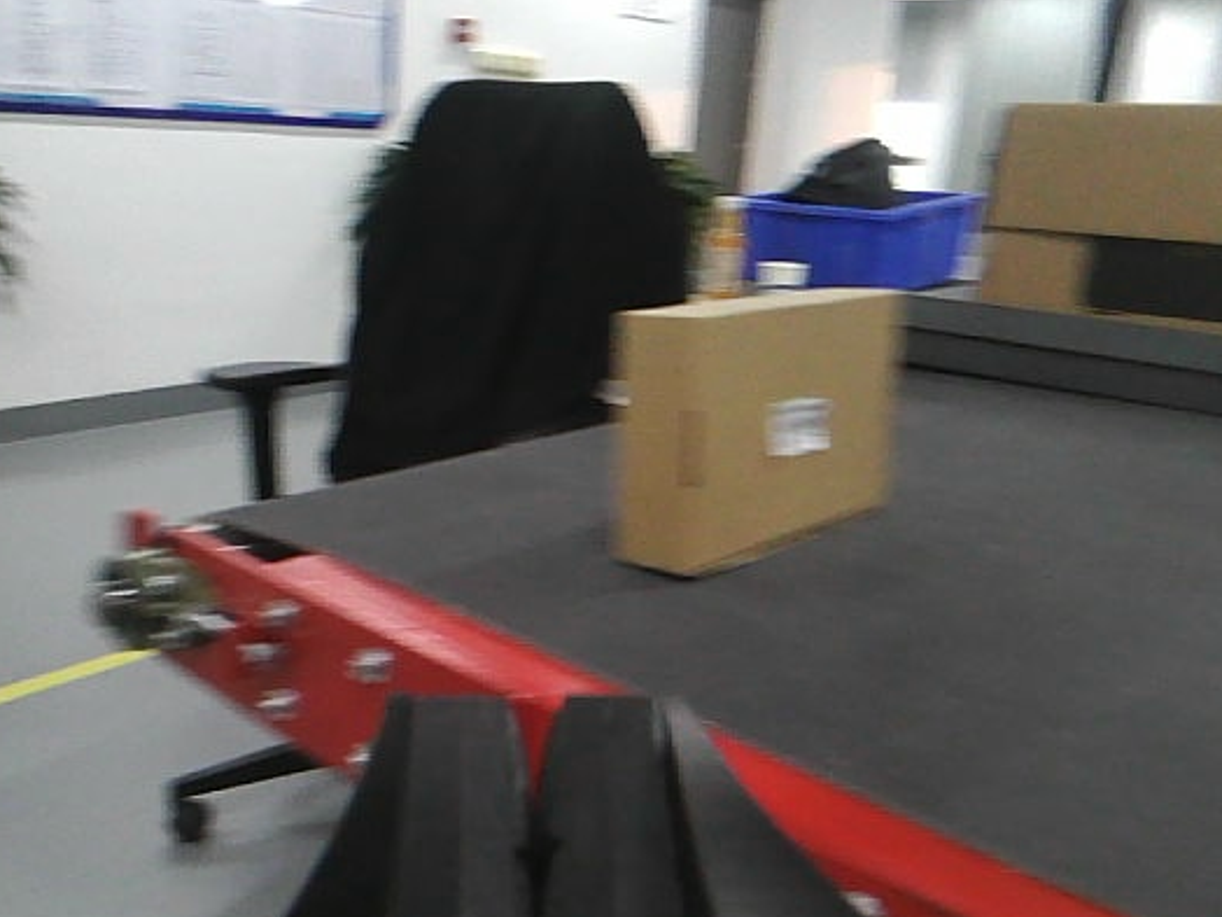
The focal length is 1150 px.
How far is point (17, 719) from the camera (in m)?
2.16
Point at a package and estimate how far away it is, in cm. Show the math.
Location: (759, 430)
Opposite edges: (756, 298), (759, 557)
Apparent size = √((759 − 756)² + (557 − 298)²) = 259 px
Physical size ≈ 15.8 cm
Distance = focal length × physical size / apparent size = 1150 × 15.8 / 259 = 70.2 cm
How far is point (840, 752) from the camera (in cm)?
48.7
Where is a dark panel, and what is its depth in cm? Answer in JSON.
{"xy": [1216, 285], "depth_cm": 136.1}
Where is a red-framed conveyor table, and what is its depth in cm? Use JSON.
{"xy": [488, 656], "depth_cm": 55.1}
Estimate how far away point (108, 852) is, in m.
1.77
